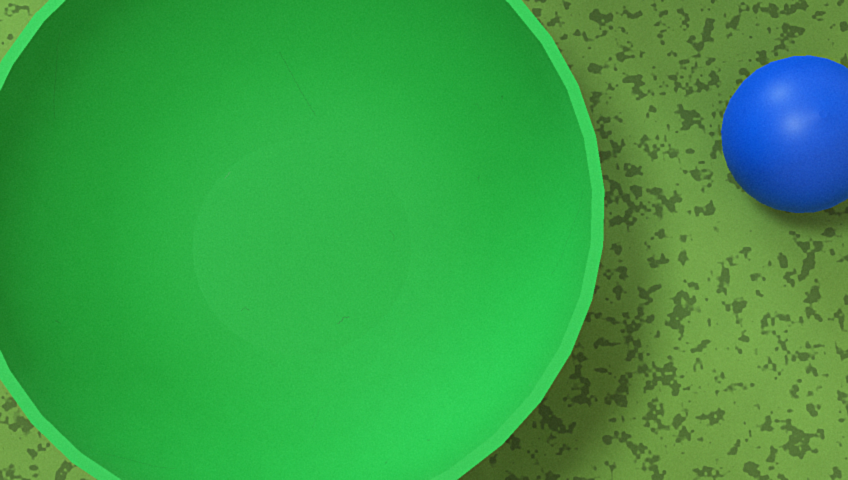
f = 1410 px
<question>how far the bowl at pixel (290, 233) from the ball at pixel (790, 134)
In millimetres, please.</question>
<answer>139 millimetres</answer>
<question>Let me know the depth of point (141, 85). In millimetres, please.</question>
<answer>385 millimetres</answer>
<question>Please report the distance between the lens and point (331, 19). In millimetres, please.</question>
<answer>387 millimetres</answer>
